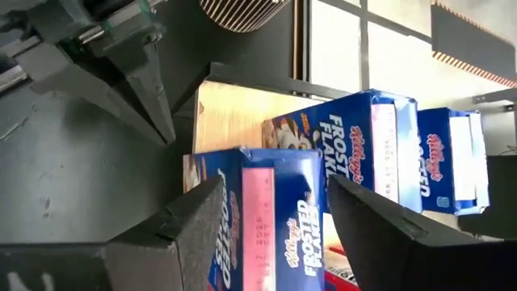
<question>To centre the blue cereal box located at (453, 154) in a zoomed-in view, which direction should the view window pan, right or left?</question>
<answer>right</answer>
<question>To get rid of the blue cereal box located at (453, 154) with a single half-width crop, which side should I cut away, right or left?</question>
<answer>right</answer>
